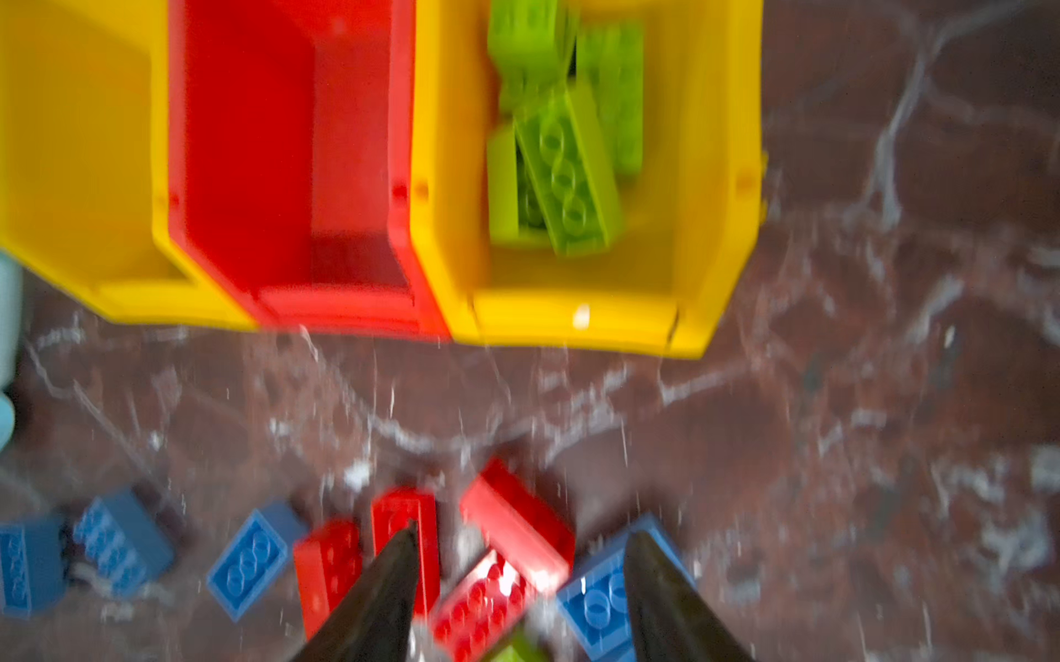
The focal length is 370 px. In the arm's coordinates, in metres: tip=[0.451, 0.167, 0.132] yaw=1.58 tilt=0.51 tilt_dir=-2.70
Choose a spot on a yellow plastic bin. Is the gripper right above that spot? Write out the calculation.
Yellow plastic bin: pixel (701, 185)
Where the gripper would land: (566, 426)
Offset right in the image ≈ 0.058 m
Offset up in the image ≈ 0.106 m
Image right, in the arm's axes = (cos(yaw), sin(yaw)) = (cos(1.58), sin(1.58)) = (-0.009, 1.000)
Image up, in the arm's axes = (-sin(yaw), cos(yaw)) = (-1.000, -0.009)
Move = offset right * image right + offset up * image up = 0.058 * (-0.009, 1.000) + 0.106 * (-1.000, -0.009) = (-0.107, 0.057) m
Goal = tip + move = (0.451, 0.167) + (-0.107, 0.057) = (0.344, 0.224) m
Length of the move = sqrt((-0.107)^2 + 0.057^2) = 0.121 m
Lined up (within 0.02 m)? 0.121 >= 0.02, so no
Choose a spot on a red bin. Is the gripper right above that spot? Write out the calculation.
Red bin: pixel (289, 74)
Where the gripper would land: (566, 426)
Offset right in the image ≈ -0.159 m
Offset up in the image ≈ 0.188 m
Image right, in the arm's axes = (cos(yaw), sin(yaw)) = (cos(1.58), sin(1.58)) = (-0.009, 1.000)
Image up, in the arm's axes = (-sin(yaw), cos(yaw)) = (-1.000, -0.009)
Move = offset right * image right + offset up * image up = -0.159 * (-0.009, 1.000) + 0.188 * (-1.000, -0.009) = (-0.187, -0.161) m
Goal = tip + move = (0.451, 0.167) + (-0.187, -0.161) = (0.264, 0.006) m
Length of the move = sqrt((-0.187)^2 + (-0.161)^2) = 0.247 m
Lined up (within 0.02 m)? 0.247 >= 0.02, so no
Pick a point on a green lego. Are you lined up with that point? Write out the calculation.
Green lego: pixel (557, 125)
Where the gripper would land: (566, 426)
Offset right in the image ≈ -0.001 m
Offset up in the image ≈ 0.135 m
Image right, in the arm's axes = (cos(yaw), sin(yaw)) = (cos(1.58), sin(1.58)) = (-0.009, 1.000)
Image up, in the arm's axes = (-sin(yaw), cos(yaw)) = (-1.000, -0.009)
Move = offset right * image right + offset up * image up = -0.001 * (-0.009, 1.000) + 0.135 * (-1.000, -0.009) = (-0.135, -0.002) m
Goal = tip + move = (0.451, 0.167) + (-0.135, -0.002) = (0.316, 0.165) m
Length of the move = sqrt((-0.135)^2 + (-0.002)^2) = 0.135 m
Lined up (within 0.02 m)? 0.135 >= 0.02, so no
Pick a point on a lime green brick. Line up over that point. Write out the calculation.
Lime green brick: pixel (609, 44)
Where the gripper would land: (566, 426)
Offset right in the image ≈ 0.022 m
Offset up in the image ≈ 0.179 m
Image right, in the arm's axes = (cos(yaw), sin(yaw)) = (cos(1.58), sin(1.58)) = (-0.009, 1.000)
Image up, in the arm's axes = (-sin(yaw), cos(yaw)) = (-1.000, -0.009)
Move = offset right * image right + offset up * image up = 0.022 * (-0.009, 1.000) + 0.179 * (-1.000, -0.009) = (-0.179, 0.020) m
Goal = tip + move = (0.451, 0.167) + (-0.179, 0.020) = (0.272, 0.187) m
Length of the move = sqrt((-0.179)^2 + 0.020^2) = 0.180 m
Lined up before moving (within 0.02 m)? 0.180 >= 0.02, so no
